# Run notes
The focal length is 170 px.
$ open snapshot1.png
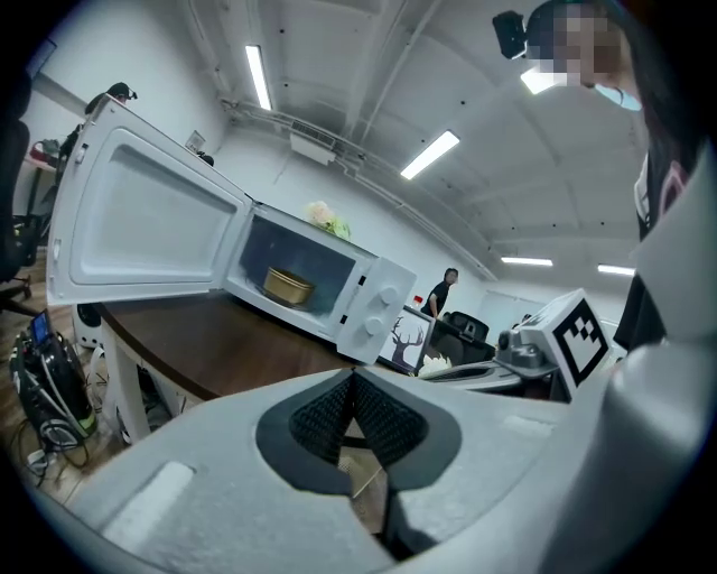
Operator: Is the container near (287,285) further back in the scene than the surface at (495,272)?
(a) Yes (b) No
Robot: b
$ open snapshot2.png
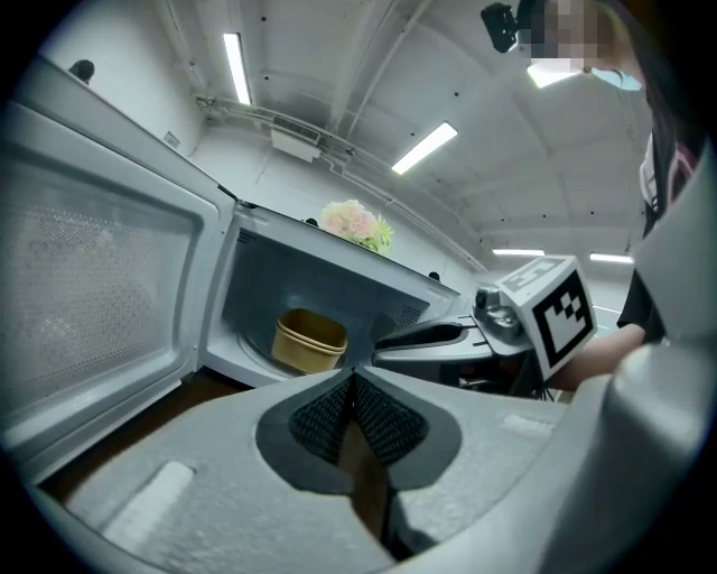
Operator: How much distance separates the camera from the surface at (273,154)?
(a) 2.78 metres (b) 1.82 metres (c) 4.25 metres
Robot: a
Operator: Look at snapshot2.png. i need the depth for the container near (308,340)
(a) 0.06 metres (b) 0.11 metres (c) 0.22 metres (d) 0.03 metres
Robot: c
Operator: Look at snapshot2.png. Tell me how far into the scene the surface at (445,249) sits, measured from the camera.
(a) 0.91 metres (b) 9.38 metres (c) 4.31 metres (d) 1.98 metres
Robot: c
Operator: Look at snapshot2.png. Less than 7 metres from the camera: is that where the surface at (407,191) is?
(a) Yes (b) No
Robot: a
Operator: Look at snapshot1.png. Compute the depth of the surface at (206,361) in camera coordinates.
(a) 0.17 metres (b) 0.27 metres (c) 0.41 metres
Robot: a
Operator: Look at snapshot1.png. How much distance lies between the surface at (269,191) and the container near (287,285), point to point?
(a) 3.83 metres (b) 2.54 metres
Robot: a
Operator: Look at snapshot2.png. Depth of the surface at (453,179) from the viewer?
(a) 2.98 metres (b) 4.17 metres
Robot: a
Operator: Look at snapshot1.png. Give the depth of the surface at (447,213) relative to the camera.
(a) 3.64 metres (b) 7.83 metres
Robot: a
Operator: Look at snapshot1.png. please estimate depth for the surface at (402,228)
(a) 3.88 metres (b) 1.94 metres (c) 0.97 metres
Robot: a
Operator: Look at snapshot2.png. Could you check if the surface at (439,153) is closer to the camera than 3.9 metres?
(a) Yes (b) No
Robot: a
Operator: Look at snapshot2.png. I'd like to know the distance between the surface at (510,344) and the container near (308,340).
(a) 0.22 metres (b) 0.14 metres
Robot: a
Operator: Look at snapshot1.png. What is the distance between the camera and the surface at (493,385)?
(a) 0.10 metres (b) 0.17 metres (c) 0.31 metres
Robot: a
